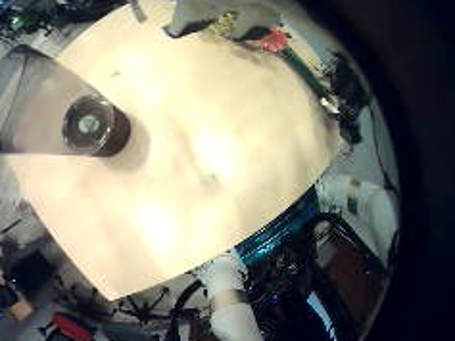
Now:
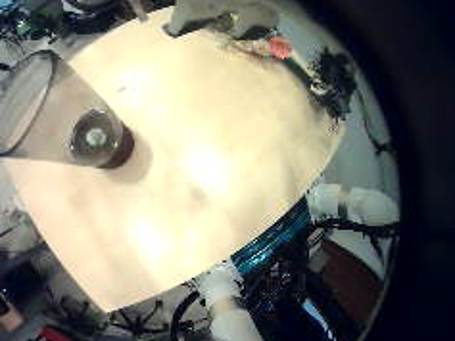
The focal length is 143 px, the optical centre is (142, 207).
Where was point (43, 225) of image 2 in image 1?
[46, 215]
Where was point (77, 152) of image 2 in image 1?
[71, 140]
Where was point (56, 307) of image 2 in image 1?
[66, 294]
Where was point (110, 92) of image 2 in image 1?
[103, 77]
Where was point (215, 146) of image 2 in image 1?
[219, 129]
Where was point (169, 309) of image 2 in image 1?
[175, 296]
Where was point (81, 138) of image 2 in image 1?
[74, 126]
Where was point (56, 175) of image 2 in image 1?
[57, 165]
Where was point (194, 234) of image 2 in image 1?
[197, 222]
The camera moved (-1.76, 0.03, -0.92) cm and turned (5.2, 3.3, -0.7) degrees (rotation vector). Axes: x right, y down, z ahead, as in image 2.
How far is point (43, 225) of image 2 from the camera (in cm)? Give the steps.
Same point in image 1: (46, 215)
Lens distortion: too large to triangulate
Depth by eye ≈ 41.0 cm
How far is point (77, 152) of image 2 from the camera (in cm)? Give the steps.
Same point in image 1: (71, 140)
Lens distortion: too large to triangulate
Depth by eye ≈ 16.4 cm
